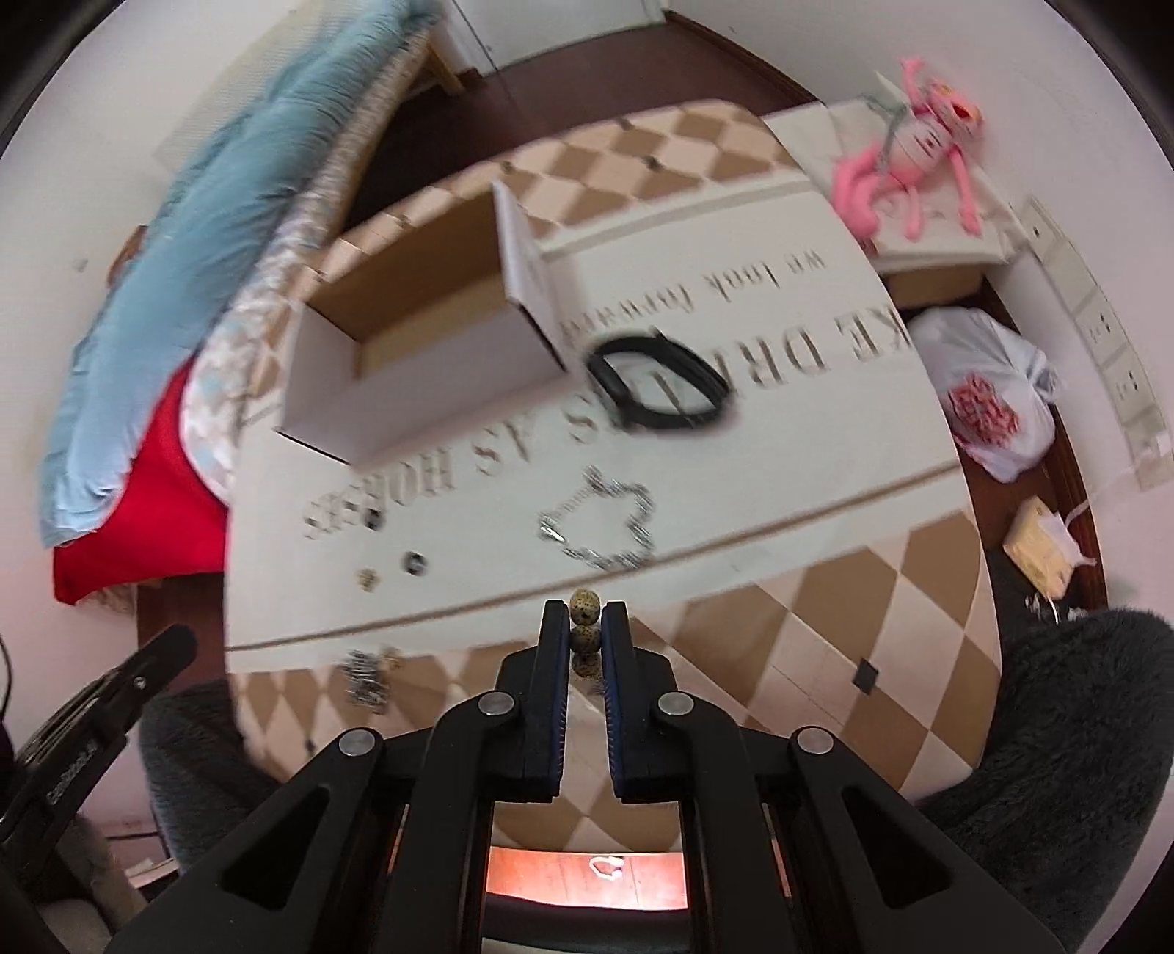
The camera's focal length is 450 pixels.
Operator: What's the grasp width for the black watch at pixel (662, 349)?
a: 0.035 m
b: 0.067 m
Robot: b: 0.067 m
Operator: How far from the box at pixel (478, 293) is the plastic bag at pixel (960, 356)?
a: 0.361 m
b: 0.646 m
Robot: b: 0.646 m
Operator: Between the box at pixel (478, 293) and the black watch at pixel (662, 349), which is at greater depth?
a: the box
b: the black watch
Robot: a: the box
